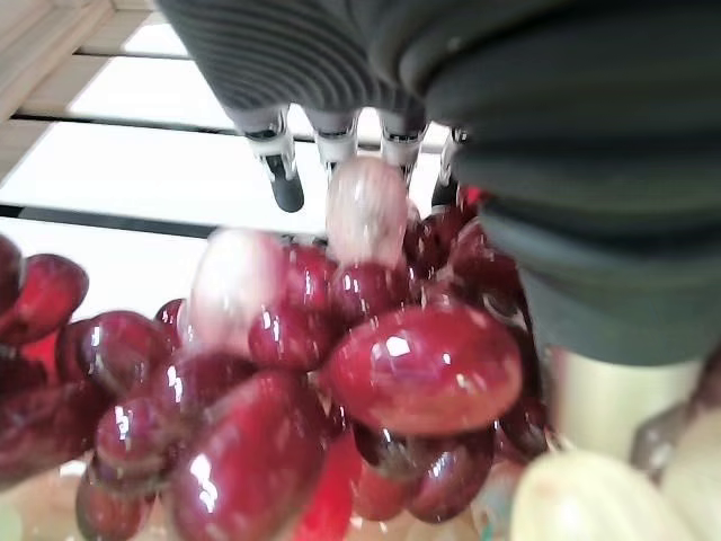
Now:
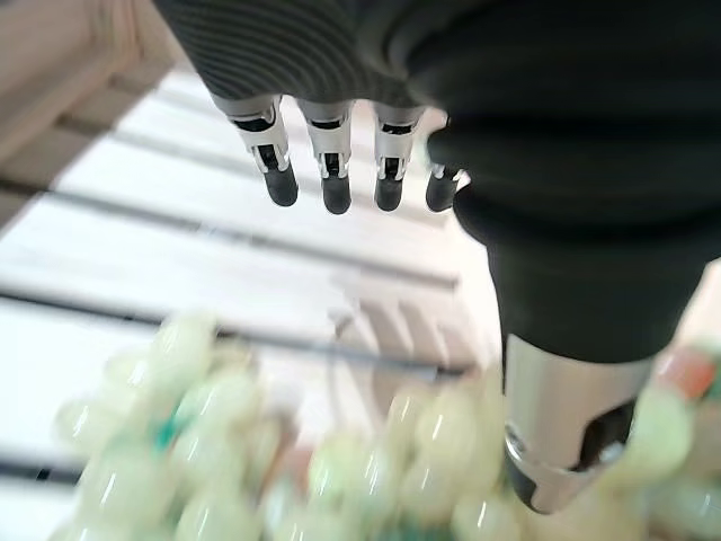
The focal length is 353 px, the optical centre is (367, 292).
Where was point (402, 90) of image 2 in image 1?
on the gripper
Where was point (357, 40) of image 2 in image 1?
on the gripper
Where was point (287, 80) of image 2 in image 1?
on the gripper
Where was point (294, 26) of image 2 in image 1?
on the gripper
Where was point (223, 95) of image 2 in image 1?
on the gripper
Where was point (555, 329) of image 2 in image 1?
on the gripper
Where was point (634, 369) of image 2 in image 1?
on the gripper
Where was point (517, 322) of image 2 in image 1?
on the gripper
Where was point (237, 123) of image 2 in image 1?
on the gripper
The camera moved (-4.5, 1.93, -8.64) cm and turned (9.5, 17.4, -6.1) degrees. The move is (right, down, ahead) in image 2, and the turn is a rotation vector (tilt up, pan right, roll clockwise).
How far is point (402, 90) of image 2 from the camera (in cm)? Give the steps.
Match in image 1: it moves with the camera, so can't triangulate
Depth by eye ≈ 7.9 cm
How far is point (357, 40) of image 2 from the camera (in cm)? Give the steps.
Match in image 1: it moves with the camera, so can't triangulate
Depth by eye ≈ 6.1 cm
